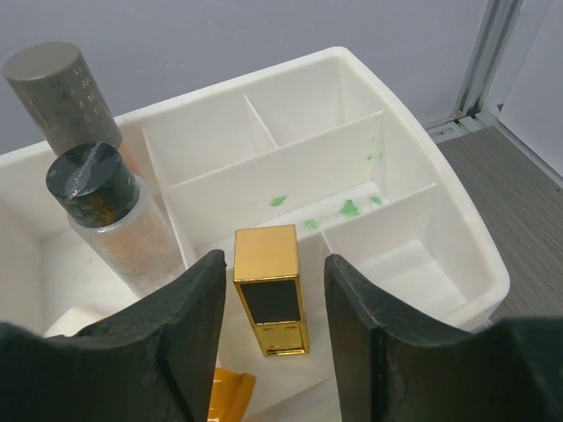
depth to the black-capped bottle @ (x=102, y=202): 15 centimeters.
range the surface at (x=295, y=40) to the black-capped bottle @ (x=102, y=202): 38 centimeters.
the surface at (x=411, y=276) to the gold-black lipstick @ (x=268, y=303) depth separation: 7 centimeters.
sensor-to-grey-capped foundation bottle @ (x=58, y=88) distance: 15 centimeters.
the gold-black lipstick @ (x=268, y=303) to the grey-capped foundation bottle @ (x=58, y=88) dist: 12 centimeters.
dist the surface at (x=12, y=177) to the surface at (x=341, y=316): 20 centimeters.
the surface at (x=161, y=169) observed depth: 22 centimeters.
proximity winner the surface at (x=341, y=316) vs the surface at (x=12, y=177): The surface at (x=341, y=316).
